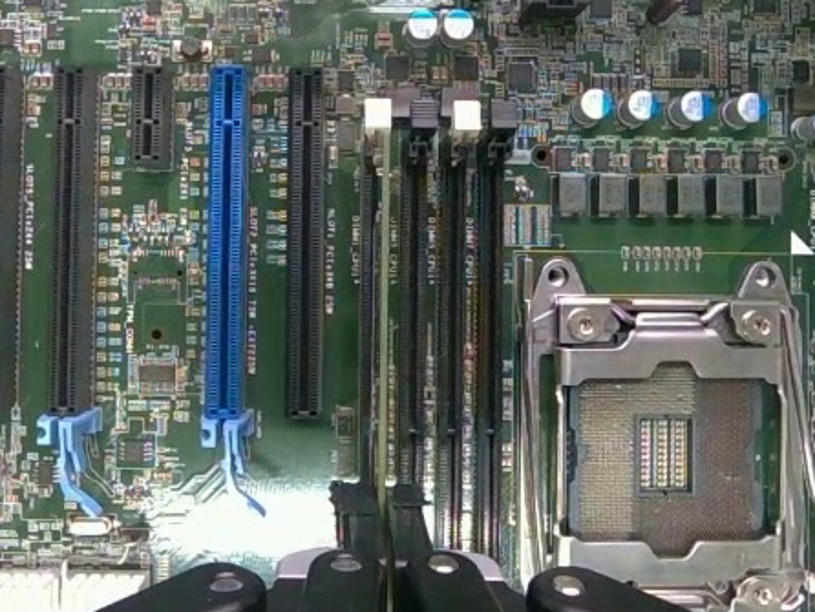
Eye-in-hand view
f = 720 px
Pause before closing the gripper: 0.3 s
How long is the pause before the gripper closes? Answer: 0.3 s
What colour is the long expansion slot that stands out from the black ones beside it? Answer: Bright blue
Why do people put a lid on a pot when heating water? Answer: A lid keeps the heat in, so the water boils sooner.
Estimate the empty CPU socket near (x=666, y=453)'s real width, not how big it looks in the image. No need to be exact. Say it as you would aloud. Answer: Five centimetres.
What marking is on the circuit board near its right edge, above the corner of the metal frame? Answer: A solid white triangle
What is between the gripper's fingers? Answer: A thin green board, seen edge-on, is between the gripper's fingers.
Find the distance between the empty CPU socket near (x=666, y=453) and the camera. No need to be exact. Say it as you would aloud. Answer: Nineteen centimetres.
